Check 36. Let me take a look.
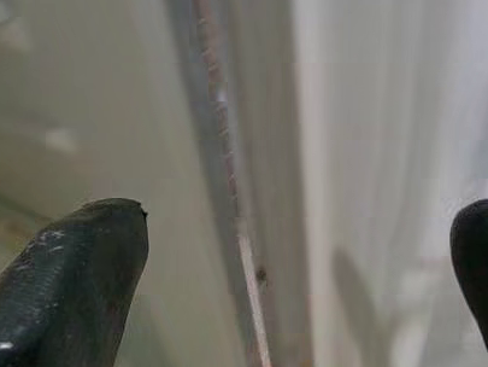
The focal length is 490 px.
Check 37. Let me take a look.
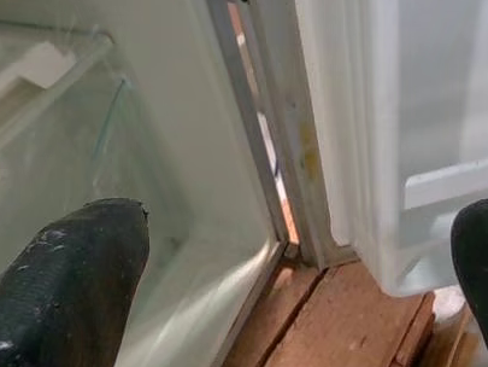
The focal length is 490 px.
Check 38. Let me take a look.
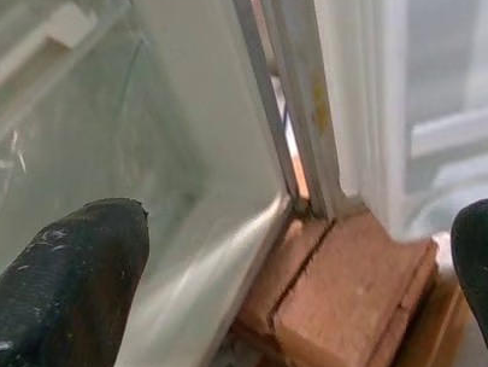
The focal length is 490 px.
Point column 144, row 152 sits 44 cm from the camera.
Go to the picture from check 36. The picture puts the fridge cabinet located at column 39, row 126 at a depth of 28 cm.
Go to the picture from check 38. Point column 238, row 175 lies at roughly 49 cm from the camera.
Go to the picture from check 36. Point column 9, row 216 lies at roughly 38 cm from the camera.
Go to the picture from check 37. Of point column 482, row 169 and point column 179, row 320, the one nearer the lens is point column 482, row 169.
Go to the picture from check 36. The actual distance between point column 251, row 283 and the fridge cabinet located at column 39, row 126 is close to 15 cm.
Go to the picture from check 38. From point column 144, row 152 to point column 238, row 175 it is 10 cm.
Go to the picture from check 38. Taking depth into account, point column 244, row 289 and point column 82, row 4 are 27 cm apart.
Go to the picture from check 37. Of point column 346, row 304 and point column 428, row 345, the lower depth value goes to point column 346, row 304.
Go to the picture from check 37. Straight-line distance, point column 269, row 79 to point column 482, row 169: 15 cm.
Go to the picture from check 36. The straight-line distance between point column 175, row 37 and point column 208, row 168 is 7 cm.
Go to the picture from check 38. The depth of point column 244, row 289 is 45 cm.
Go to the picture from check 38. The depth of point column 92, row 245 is 8 cm.
